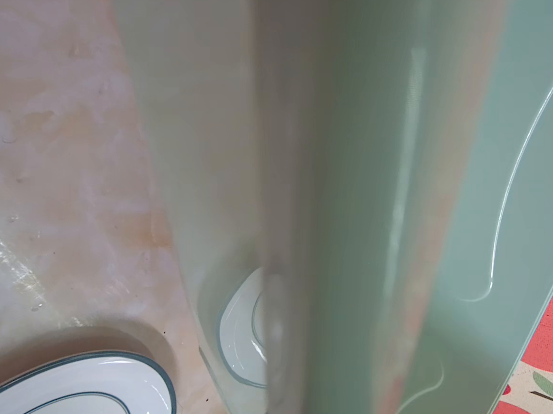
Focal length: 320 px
Of the surface at (x=55, y=171) and the surface at (x=117, y=247), the more distant from the viewpoint is the surface at (x=117, y=247).
The vector from the surface at (x=73, y=246) to the surface at (x=102, y=80) has a length of 109 millimetres.
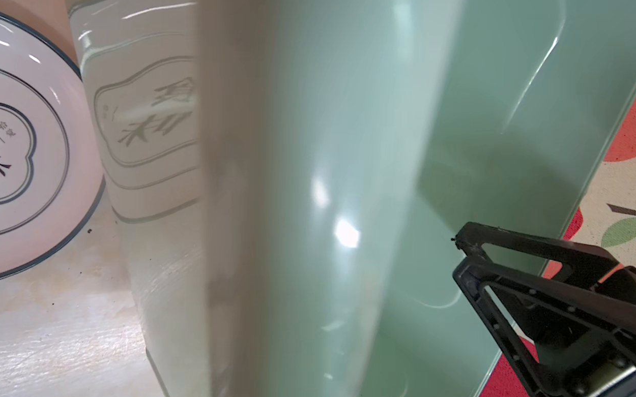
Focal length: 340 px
Of the surface at (x=512, y=339) and the surface at (x=69, y=271), the more distant from the viewpoint is the surface at (x=69, y=271).
The vector from the surface at (x=69, y=271) to the surface at (x=542, y=18) has a length of 401 millimetres.
